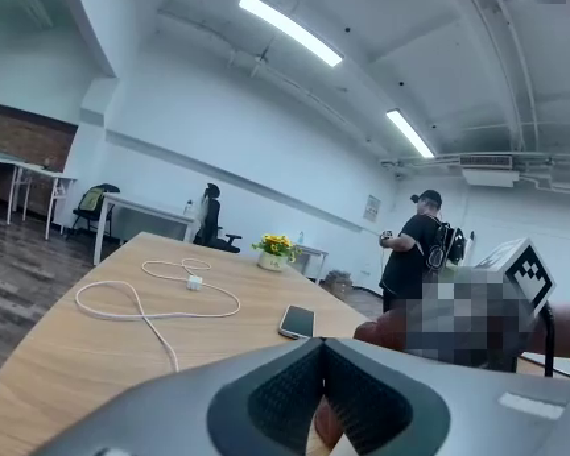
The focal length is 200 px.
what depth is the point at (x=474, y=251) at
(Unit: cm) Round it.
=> 255 cm or so.
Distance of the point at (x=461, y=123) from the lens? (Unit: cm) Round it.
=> That's 227 cm.
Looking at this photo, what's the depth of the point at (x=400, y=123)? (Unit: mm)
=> Estimated at 2296 mm.
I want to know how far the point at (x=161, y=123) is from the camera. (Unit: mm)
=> I'd say 2494 mm.
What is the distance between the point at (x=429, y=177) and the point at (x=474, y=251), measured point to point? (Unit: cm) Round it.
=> About 203 cm apart.
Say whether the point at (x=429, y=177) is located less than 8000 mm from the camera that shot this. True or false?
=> true
